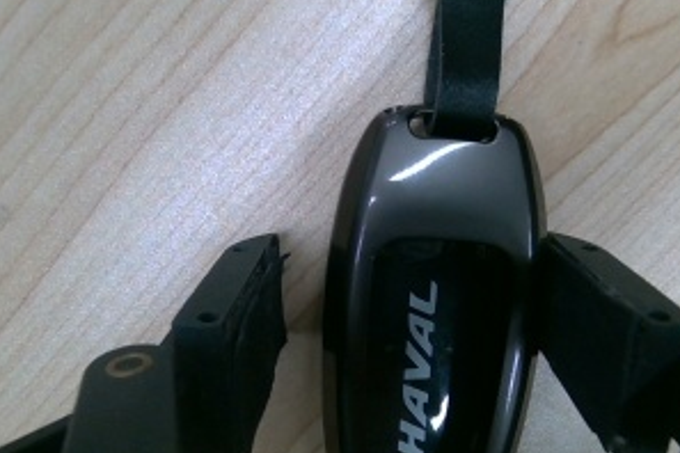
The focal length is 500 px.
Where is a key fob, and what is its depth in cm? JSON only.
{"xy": [440, 229], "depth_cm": 8.1}
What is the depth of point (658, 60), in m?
0.102
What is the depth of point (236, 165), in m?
0.104
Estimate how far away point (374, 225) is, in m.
0.080
